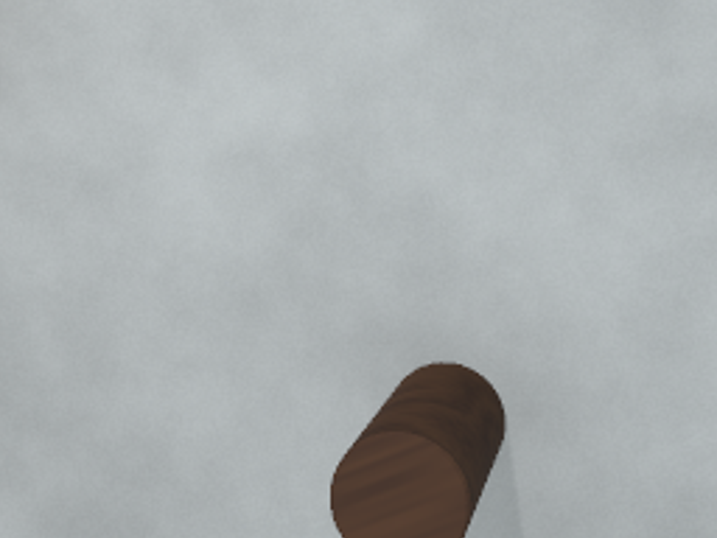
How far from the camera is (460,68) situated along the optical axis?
339 mm

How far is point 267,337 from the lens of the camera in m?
0.36

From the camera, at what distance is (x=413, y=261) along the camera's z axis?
1.144 ft

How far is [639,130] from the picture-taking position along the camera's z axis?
1.090ft

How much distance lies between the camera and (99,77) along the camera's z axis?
35.9 centimetres

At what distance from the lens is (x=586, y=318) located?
1.122ft

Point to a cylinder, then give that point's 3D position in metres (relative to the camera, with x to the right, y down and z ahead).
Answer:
(418, 469), at (0.012, 0.040, 0.289)

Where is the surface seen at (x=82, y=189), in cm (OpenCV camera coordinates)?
(-7.2, -2.1, 36.4)

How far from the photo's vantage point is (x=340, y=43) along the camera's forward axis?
1.128 ft

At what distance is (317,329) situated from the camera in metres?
0.36
